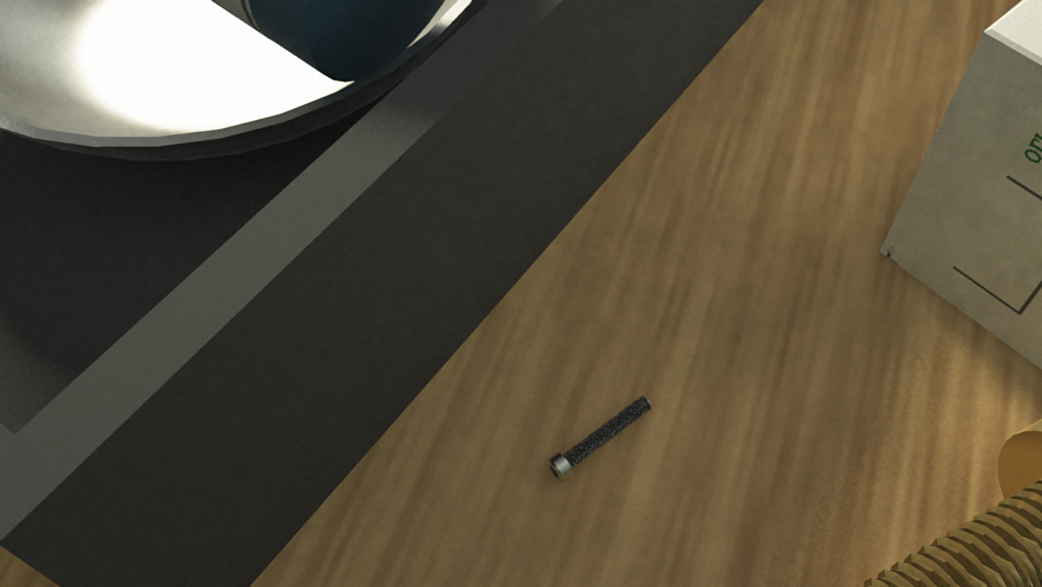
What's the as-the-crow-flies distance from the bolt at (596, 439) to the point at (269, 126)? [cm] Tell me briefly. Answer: Just about 10.2 centimeters.
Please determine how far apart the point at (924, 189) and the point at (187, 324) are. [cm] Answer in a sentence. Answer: My estimate is 16.3 centimeters.
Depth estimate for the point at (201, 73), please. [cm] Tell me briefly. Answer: Maybe 27.9 centimeters.
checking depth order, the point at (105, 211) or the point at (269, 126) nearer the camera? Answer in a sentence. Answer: The closer one is the point at (269, 126).
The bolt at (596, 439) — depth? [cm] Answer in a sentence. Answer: The camera is 21.3 centimeters from the bolt at (596, 439).
